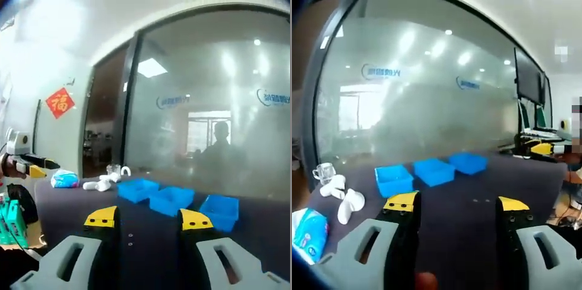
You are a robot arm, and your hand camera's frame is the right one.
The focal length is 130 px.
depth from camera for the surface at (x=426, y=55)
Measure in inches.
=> Roughly 27.2 inches.
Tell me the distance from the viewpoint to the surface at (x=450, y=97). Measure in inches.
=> Roughly 32.8 inches.
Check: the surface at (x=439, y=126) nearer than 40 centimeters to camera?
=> No.
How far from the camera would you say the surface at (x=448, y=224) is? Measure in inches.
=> Roughly 9.6 inches.
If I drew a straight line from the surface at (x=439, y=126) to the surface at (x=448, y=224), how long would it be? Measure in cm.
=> Roughly 65.6 centimeters.
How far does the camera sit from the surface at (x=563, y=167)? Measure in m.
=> Roughly 0.415 meters.
